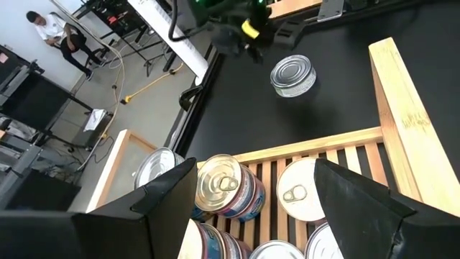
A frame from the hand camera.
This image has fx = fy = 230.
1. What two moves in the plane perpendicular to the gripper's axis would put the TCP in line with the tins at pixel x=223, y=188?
left: 2.3 cm and down: 12.7 cm
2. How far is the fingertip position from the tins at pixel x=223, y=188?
21.9 cm
